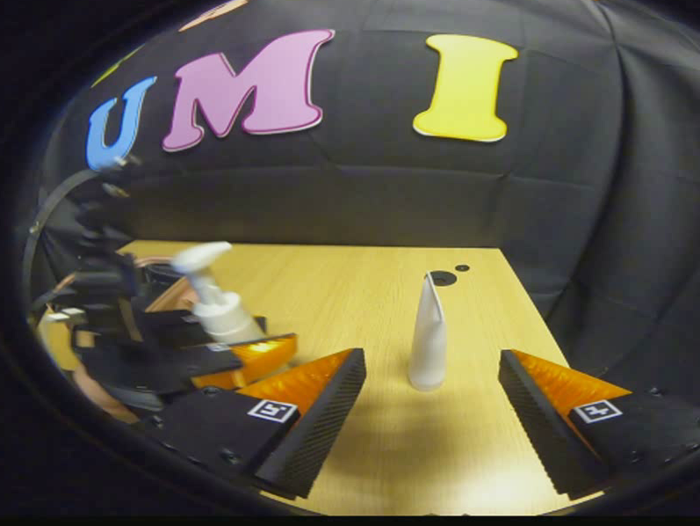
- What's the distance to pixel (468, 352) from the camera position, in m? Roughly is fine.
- 0.26 metres
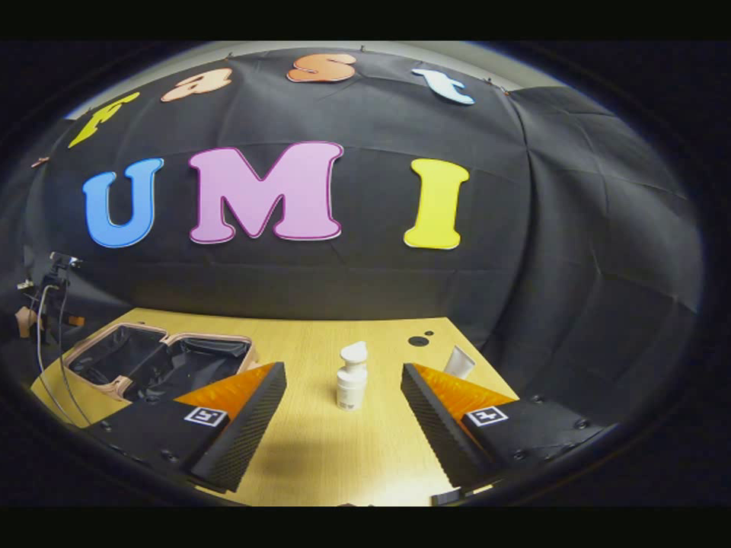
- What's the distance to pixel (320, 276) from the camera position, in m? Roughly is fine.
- 0.56 metres
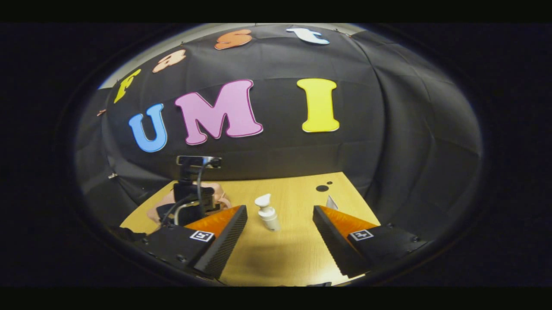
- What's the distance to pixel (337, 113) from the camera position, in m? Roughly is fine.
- 0.44 metres
